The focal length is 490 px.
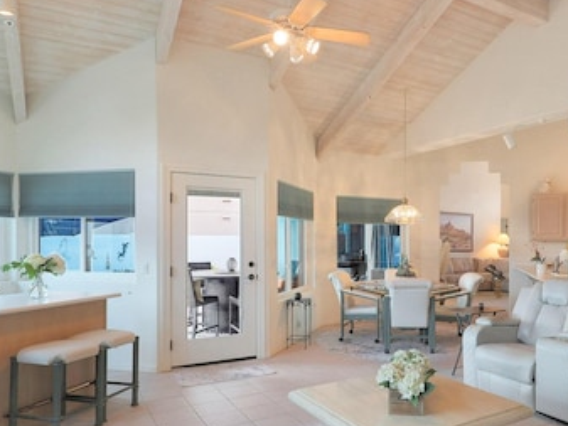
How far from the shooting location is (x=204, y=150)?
5.53 meters

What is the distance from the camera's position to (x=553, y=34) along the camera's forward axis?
487cm

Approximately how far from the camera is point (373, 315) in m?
6.29

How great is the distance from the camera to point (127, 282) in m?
5.44

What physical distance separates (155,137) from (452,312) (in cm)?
406

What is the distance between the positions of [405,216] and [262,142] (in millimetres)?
2334

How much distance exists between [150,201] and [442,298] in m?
3.63

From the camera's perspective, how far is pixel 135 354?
4258mm

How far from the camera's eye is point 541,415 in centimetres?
339

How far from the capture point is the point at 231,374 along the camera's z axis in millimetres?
5041

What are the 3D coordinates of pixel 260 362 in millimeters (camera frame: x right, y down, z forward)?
(-229, 1685, 5471)

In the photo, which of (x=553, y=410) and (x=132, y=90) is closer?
(x=553, y=410)

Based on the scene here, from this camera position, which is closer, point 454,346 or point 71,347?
point 71,347

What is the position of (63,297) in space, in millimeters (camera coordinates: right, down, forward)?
(-1750, 705, 4330)

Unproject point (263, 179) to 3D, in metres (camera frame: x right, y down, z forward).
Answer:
(-0.19, -0.38, 5.75)

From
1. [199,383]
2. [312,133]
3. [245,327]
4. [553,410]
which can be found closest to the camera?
[553,410]

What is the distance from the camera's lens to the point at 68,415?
4.03 m

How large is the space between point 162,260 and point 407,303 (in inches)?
109

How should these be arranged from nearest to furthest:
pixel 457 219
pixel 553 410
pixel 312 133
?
1. pixel 553 410
2. pixel 312 133
3. pixel 457 219

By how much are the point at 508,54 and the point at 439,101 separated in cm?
132

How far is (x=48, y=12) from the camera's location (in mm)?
4962

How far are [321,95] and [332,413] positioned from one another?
15.5 ft

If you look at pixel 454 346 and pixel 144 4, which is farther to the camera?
pixel 454 346
